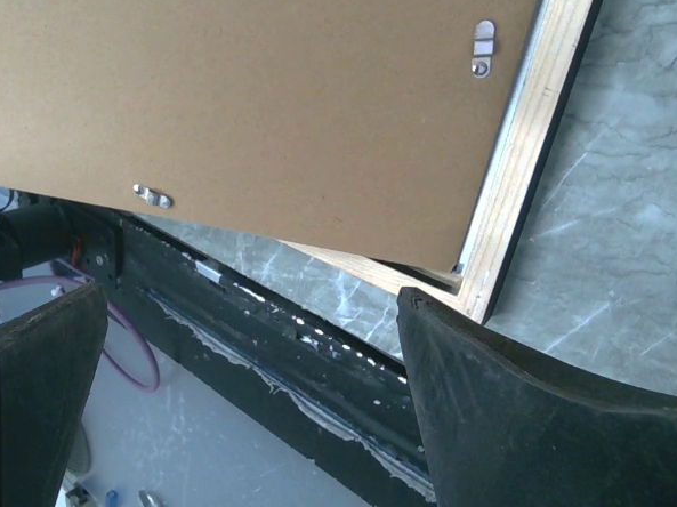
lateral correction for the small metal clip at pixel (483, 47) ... Right
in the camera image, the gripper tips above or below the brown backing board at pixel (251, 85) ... Below
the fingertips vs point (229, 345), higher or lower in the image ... Higher
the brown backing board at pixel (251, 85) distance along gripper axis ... 12.8 centimetres
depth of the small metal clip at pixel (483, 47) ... 21.3 centimetres
